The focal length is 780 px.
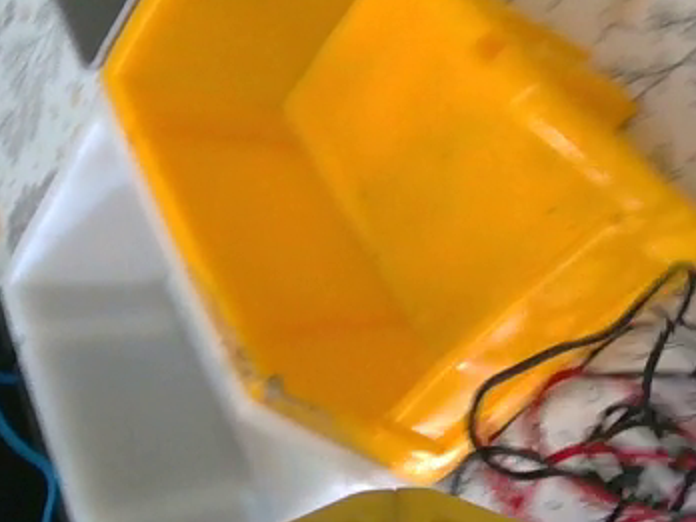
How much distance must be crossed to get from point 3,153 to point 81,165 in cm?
27.7

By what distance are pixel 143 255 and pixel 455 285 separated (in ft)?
0.553

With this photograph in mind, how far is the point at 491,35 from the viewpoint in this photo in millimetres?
171

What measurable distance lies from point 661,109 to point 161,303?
0.843ft

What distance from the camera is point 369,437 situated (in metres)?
0.232

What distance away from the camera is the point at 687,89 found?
0.706 ft

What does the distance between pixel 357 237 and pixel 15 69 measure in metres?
0.351

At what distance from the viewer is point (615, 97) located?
0.220 meters

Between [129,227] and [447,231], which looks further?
[129,227]

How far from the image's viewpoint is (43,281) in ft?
1.158

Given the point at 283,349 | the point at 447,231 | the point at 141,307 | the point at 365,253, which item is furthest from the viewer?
the point at 141,307

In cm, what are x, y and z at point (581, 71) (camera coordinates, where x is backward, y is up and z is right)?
(-21.1, 5.3, 6.5)

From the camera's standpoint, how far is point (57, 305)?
353 mm

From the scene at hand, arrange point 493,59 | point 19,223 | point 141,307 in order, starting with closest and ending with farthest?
point 493,59, point 141,307, point 19,223

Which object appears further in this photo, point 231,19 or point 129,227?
point 129,227

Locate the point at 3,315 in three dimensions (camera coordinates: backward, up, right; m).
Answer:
(-0.359, -0.024, -0.155)

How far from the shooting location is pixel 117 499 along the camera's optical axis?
0.312 metres

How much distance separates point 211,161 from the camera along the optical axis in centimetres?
27.9

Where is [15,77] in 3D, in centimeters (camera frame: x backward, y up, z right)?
(-53.4, 12.5, -22.5)

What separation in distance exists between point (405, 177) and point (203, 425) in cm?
15.4

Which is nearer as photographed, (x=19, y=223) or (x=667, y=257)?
(x=667, y=257)

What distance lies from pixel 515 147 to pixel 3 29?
435mm

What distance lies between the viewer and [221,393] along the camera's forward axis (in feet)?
1.213
